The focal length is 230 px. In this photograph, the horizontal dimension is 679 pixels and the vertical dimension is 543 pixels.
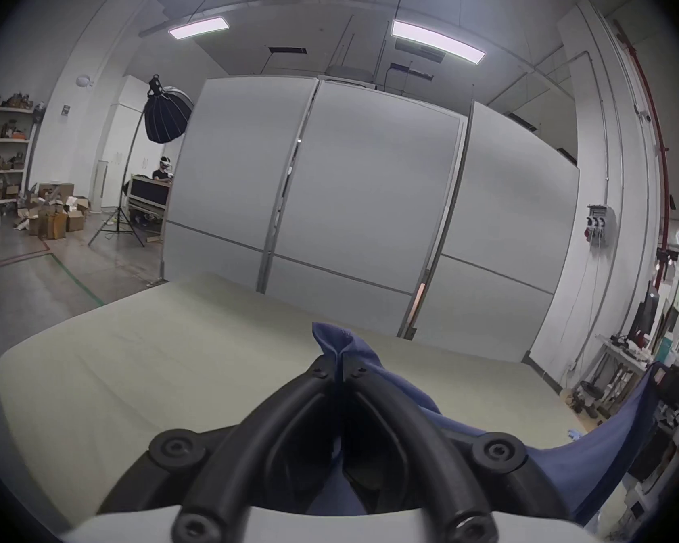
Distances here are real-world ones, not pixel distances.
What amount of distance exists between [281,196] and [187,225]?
0.782 m

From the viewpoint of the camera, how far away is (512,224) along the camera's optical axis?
1235 mm

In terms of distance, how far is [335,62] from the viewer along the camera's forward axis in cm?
469.1

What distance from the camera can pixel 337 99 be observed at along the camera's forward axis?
1182 millimetres

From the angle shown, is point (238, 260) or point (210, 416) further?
point (238, 260)

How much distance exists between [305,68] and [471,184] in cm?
733.9

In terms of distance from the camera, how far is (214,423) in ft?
1.254

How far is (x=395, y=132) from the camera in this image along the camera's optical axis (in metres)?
1.199

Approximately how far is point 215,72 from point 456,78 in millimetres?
7978

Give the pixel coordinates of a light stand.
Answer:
[119, 220]

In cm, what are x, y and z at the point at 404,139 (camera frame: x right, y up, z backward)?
(39.6, 79.8, -120.3)

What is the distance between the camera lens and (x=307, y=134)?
124.9cm

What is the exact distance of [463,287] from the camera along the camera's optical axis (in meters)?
1.350

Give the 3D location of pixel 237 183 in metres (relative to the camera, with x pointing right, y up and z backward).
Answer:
(-0.671, 0.575, -1.339)

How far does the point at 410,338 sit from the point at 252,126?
1765mm

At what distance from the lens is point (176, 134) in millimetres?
2115

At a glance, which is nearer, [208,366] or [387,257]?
[208,366]

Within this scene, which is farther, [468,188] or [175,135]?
[175,135]
